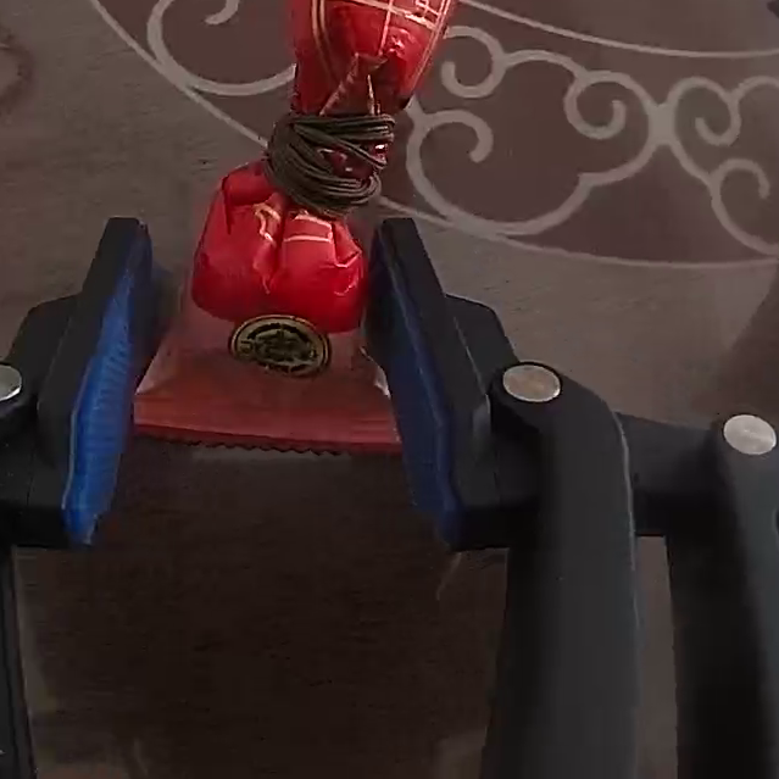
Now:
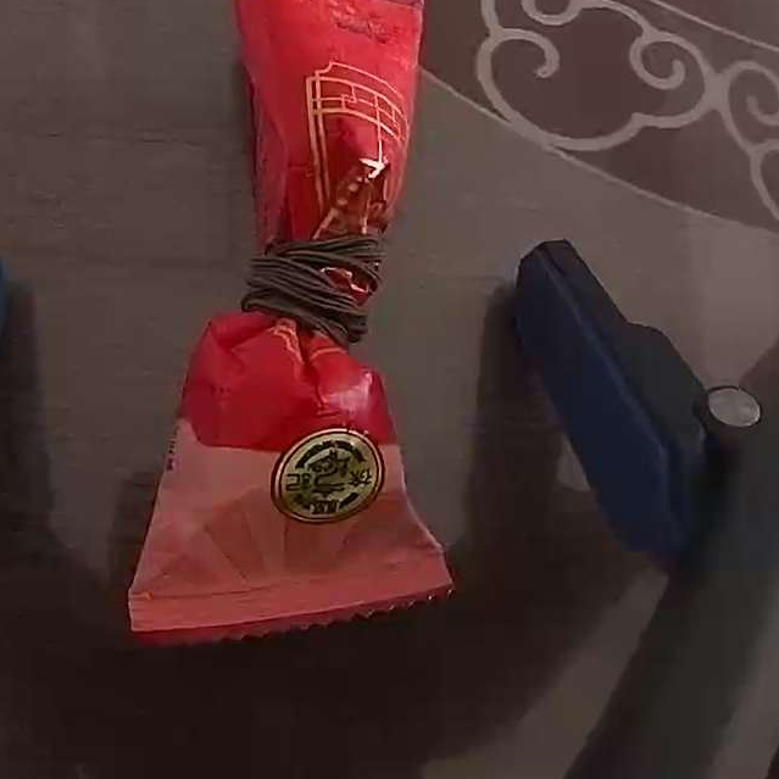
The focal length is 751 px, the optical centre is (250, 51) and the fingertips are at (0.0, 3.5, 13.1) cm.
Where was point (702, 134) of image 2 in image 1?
[655, 176]
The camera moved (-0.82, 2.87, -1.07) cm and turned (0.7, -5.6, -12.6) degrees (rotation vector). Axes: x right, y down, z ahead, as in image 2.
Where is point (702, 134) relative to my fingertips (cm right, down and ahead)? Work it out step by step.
Match in image 1: (655, 176)
Lens distortion: too large to triangulate
Depth: about 13.9 cm
Right of the camera: about 9.7 cm
Down from the camera: about 1.8 cm
From the fingertips = (right, down, depth) - fingertips = (9.7, 1.8, 13.9) - (0.0, 3.5, 13.1) = (9.7, -1.7, 0.8) cm
Would the fingertips close on that exact spot? no
